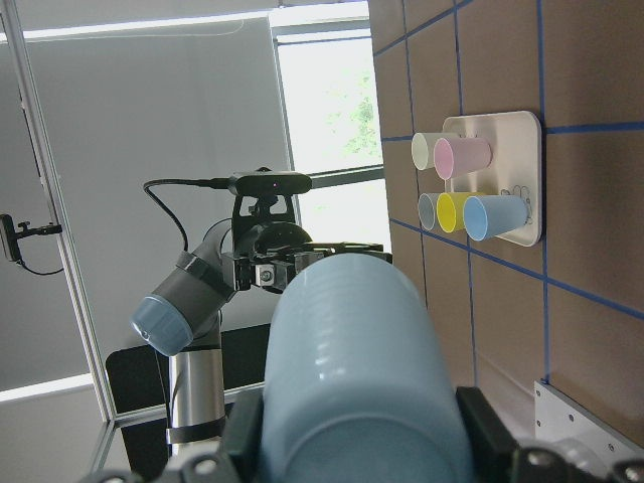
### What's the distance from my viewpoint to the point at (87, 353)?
138.6 cm

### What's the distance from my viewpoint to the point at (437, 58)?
98.8 cm

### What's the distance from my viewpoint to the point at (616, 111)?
57.3 cm

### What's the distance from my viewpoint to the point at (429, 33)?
99.9 cm

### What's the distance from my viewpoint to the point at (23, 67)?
112.5 cm

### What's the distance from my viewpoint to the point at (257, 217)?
49.3 cm

